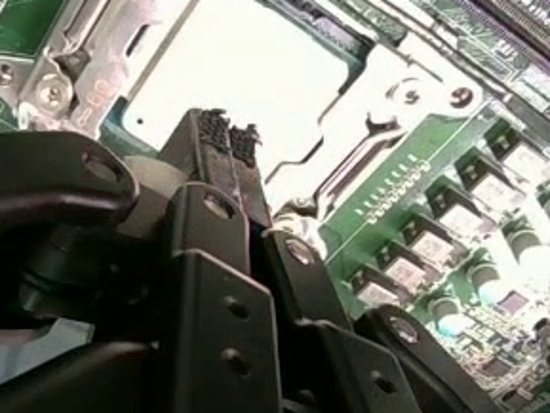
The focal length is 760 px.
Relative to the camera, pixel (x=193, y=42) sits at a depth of 17.5 cm.
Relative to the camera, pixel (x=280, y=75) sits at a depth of 18.1 cm.
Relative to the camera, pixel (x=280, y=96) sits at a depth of 18.3 cm.
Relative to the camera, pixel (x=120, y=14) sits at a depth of 17.0 cm.
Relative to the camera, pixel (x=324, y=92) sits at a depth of 18.4 cm.
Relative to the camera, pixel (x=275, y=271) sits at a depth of 12.6 cm.
